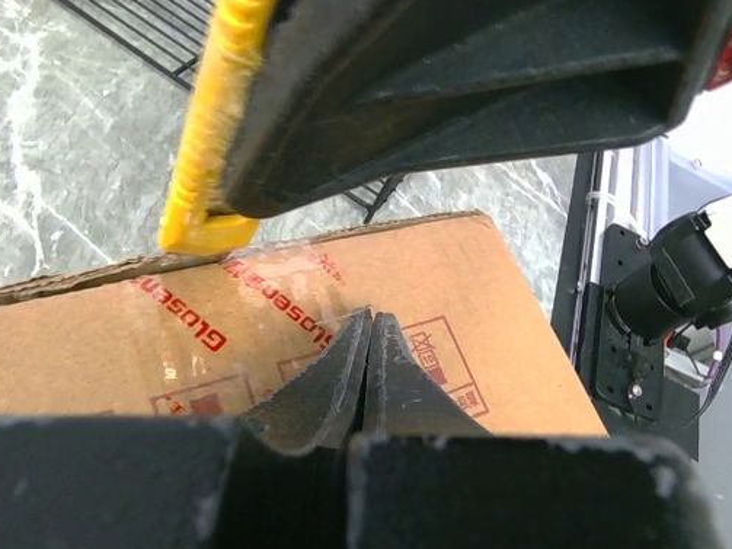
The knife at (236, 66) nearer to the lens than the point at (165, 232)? yes
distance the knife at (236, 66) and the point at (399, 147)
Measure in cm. approx. 3.1 centimetres
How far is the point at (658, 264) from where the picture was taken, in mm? approx. 441 millimetres
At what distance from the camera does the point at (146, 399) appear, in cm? approx. 13.0 centimetres
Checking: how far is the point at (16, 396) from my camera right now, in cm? approx. 12.4 centimetres
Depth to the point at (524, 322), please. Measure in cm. approx. 16.6 centimetres
